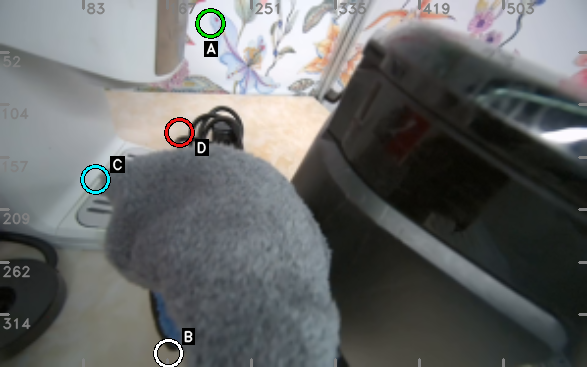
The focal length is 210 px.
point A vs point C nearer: Point C.
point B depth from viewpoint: 0.162 m.
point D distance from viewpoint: 0.323 m.
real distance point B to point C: 0.171 m.
